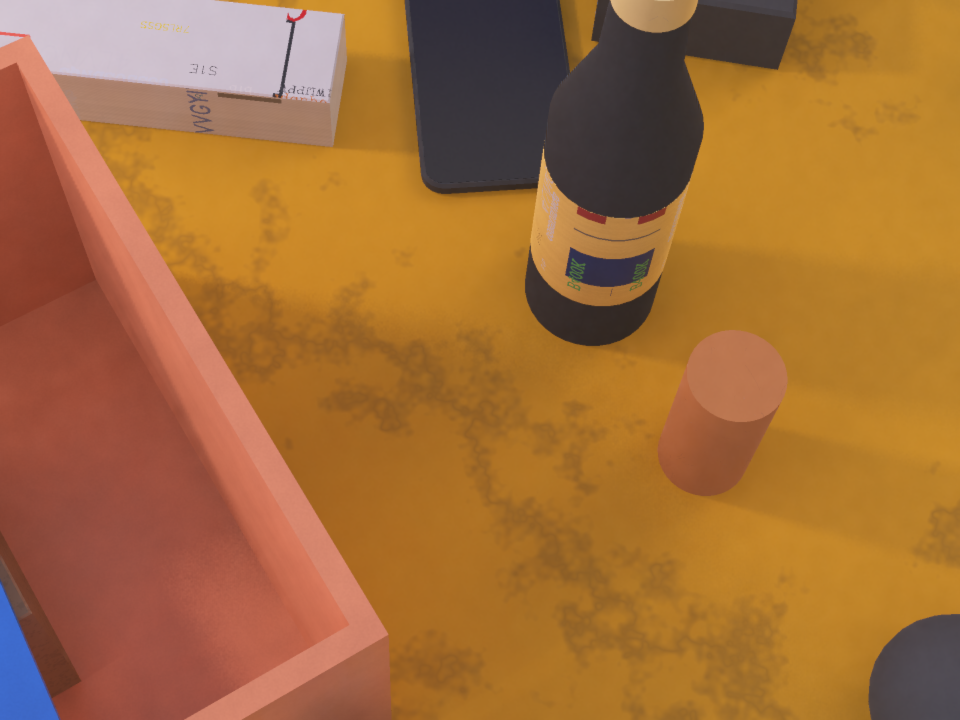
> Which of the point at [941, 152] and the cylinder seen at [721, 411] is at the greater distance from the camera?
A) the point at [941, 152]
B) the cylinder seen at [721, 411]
A)
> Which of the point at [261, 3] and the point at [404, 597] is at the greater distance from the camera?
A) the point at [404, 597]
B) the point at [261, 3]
B)
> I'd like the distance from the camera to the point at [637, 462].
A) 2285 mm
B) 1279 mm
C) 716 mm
C)
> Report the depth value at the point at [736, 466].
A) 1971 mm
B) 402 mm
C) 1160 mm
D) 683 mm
D)
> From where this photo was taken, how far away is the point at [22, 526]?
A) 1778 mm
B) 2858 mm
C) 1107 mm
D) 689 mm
D)
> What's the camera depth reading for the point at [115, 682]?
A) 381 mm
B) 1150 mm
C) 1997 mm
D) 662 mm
D)
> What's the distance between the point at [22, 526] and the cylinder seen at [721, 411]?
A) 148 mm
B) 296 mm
B)
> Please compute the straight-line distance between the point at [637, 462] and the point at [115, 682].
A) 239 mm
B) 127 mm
A)
